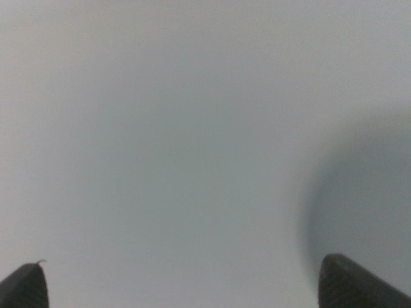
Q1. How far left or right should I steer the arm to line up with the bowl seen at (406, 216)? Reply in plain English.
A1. Roughly 18.9 cm right.

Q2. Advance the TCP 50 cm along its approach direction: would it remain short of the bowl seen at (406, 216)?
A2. no

